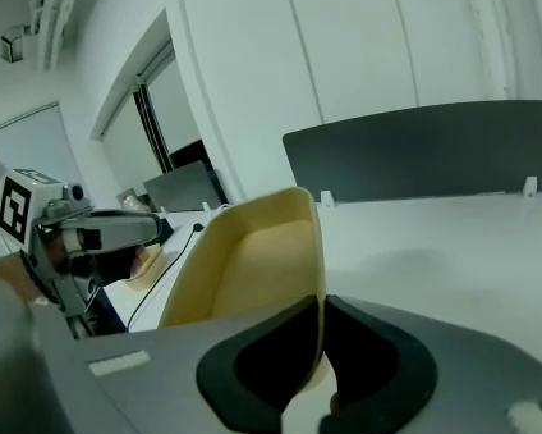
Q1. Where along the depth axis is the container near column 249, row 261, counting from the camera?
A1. 193 millimetres.

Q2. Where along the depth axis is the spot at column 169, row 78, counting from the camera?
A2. 1069 millimetres.

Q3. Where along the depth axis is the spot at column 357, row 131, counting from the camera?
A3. 417 millimetres.

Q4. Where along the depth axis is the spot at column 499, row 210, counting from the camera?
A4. 253 millimetres.

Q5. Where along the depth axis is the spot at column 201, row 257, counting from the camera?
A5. 183 millimetres.

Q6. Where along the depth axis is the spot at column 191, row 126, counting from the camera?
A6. 1155 millimetres.

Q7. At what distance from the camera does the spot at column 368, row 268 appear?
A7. Estimated at 334 millimetres.

